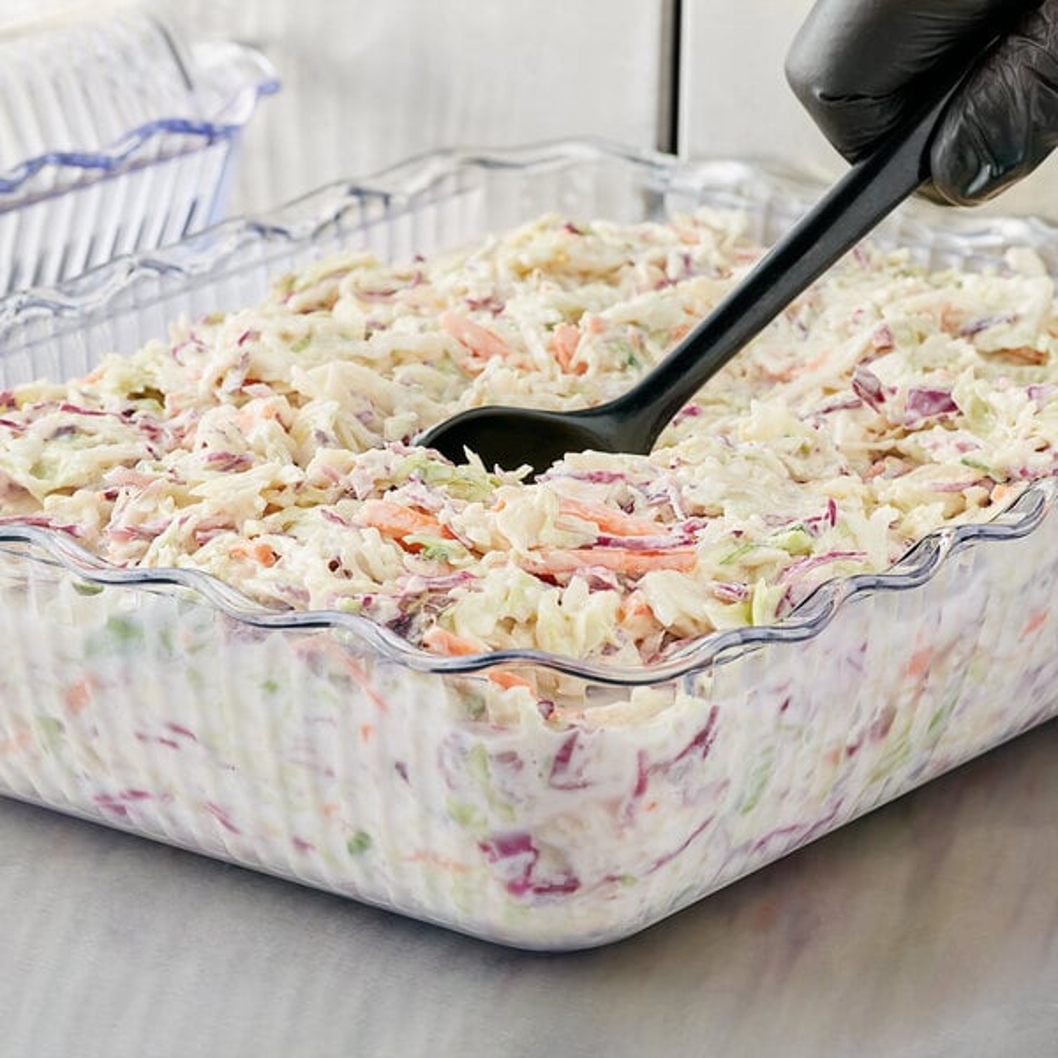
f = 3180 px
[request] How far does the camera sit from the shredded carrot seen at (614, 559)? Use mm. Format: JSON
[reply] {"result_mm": 810}
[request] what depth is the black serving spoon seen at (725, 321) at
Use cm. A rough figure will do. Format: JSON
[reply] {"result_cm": 91}
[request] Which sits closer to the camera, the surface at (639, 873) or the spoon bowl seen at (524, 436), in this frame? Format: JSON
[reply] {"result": "surface at (639, 873)"}
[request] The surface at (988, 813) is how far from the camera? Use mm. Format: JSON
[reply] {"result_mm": 864}
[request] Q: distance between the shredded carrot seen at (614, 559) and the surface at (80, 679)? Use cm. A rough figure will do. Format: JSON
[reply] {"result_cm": 14}
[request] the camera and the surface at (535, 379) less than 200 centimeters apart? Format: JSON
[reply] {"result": true}
